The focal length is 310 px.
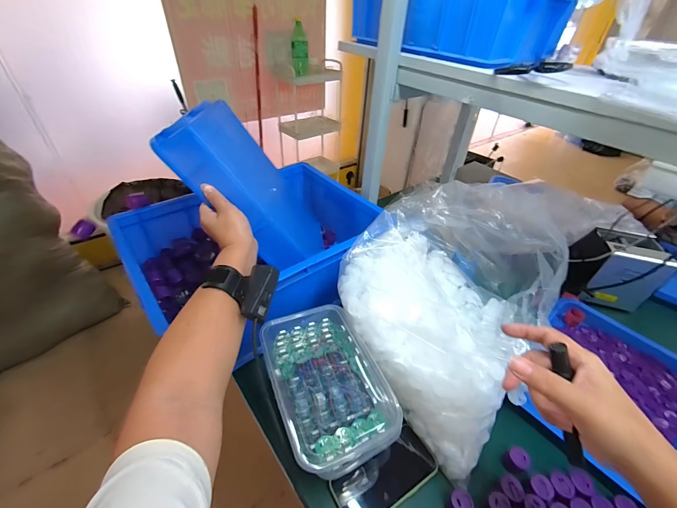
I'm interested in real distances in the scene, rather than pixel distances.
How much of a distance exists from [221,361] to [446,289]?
461 millimetres

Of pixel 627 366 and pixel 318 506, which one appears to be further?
pixel 627 366

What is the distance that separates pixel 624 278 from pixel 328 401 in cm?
66.5

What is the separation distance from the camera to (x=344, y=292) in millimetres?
497

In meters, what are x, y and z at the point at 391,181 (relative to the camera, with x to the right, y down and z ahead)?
(0.442, -0.608, 2.552)

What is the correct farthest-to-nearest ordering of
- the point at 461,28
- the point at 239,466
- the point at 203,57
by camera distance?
the point at 203,57
the point at 239,466
the point at 461,28

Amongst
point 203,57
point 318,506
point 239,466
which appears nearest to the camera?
point 318,506

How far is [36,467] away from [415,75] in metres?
1.748

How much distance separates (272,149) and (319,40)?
73.8cm

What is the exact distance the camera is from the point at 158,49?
192.6cm

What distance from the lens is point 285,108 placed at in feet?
6.559

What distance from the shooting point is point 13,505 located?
1.014m

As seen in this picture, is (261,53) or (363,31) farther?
(261,53)

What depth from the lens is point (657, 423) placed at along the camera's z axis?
516 mm

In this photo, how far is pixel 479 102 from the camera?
1.575 ft

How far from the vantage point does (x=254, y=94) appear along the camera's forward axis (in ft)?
6.143

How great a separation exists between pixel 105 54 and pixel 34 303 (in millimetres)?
1351

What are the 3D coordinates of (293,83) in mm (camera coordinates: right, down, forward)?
(-260, -984, 1761)

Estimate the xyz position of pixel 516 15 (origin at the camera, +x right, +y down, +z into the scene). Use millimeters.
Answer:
(270, -362, 464)

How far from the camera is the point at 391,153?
8.128ft

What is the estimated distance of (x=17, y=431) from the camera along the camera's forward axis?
114.5cm

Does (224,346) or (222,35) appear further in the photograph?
(222,35)

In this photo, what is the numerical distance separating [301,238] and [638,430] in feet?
1.861
